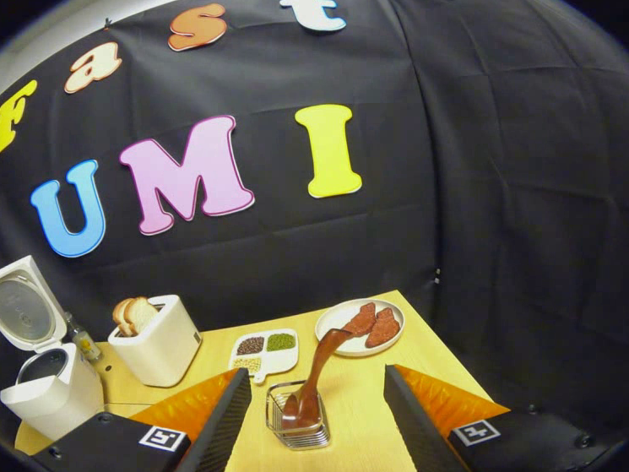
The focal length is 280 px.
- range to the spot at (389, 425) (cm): 29.9
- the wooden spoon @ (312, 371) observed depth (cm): 31.1
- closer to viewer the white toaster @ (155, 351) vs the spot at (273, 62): white toaster @ (155, 351)
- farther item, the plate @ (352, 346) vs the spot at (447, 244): spot at (447, 244)
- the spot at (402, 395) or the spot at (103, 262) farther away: spot at (103, 262)
